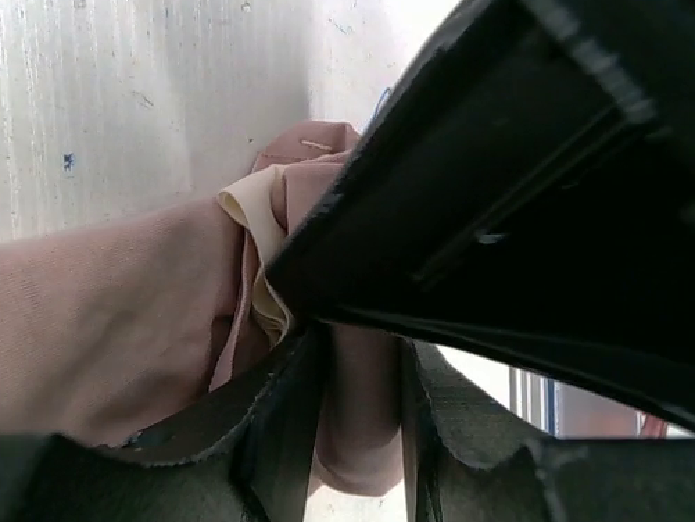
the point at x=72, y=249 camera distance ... 10 centimeters
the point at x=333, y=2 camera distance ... 17 centimeters
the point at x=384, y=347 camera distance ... 13 centimeters
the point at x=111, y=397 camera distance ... 11 centimeters
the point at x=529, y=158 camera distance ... 7 centimeters
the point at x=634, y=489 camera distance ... 3 centimeters
